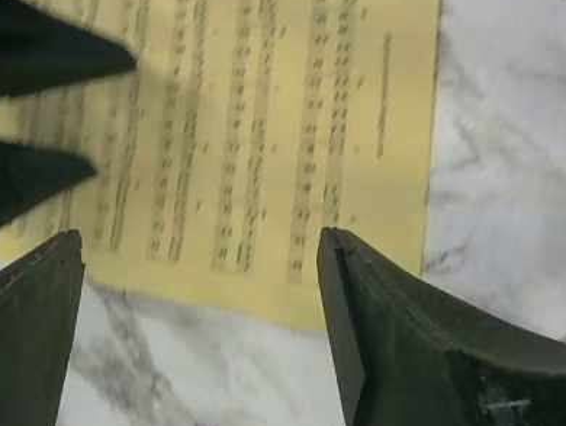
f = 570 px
Query: which of point (x=52, y=192) and point (x=495, y=281) does the camera see from farther away
Result: point (x=52, y=192)
Query: Need depth of point (x=93, y=92) from the camera. Round it.
Result: 33cm
Query: Tell which is farther away: point (x=125, y=226) or point (x=441, y=351).
Result: point (x=125, y=226)
Query: Estimate the distance between the camera and point (x=306, y=218). Round it.
Result: 26cm
